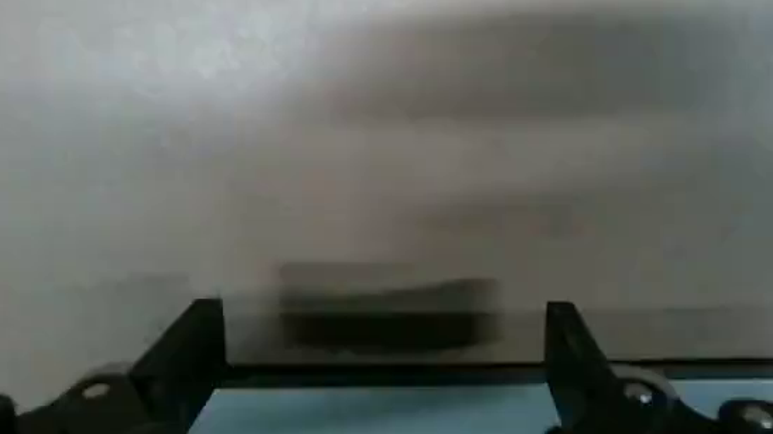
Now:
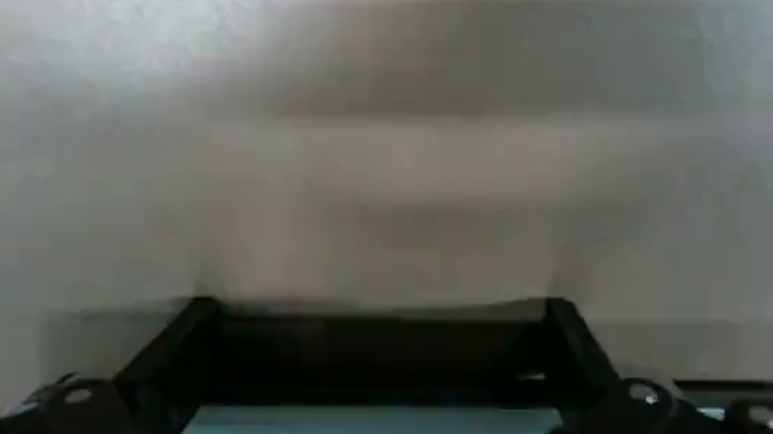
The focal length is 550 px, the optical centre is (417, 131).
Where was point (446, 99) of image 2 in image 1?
[479, 138]
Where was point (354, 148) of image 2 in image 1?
[405, 182]
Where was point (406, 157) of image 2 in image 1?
[448, 187]
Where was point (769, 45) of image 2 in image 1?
[750, 80]
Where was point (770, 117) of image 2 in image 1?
[757, 140]
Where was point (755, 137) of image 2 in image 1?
[744, 158]
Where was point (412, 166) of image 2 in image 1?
[453, 195]
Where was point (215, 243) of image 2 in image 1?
[293, 265]
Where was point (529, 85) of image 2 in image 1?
[547, 123]
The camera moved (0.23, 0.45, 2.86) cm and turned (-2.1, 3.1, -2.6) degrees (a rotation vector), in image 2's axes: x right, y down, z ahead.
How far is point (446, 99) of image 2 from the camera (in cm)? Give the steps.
Match in image 1: (479, 138)
Lens distortion: small
Without the rotation = (479, 138) rotated by (2.1, -3.1, 2.6) degrees = (449, 120)
Disparity in y = 120 − 99 = 21 px
Pixels from centre = 120 − 131 = -11 px
Depth = (focal length × move down − pixels from centre × move ahead) / disparity = (550 × 0.45 − (-11) × 2.86) / 21 = (247.5 − (-31.46)) / 21 = 278.96 / 21 = 13.3 cm
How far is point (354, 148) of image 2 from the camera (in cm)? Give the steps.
Match in image 1: (405, 182)
Lens distortion: small
Without the rotation = (405, 182) rotated by (2.1, -3.1, 2.6) degrees = (373, 161)
Disparity in x = 373 − 354 = 19 px
Pixels from centre = 373 − 417 = -44 px
Depth = (focal length × move right − pixels from centre × move ahead) / disparity = (550 × 0.23 − (-44) × 2.86) / 19 = (126.5 − (-125.84)) / 19 = 252.34 / 19 = 13.3 cm
